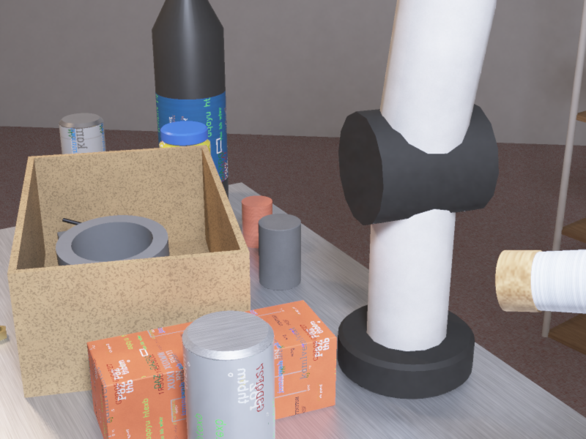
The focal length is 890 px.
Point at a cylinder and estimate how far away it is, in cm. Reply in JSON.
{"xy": [252, 216], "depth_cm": 104.2}
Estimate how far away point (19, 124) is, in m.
4.049
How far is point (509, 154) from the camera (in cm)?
370.5
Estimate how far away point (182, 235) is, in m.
1.066
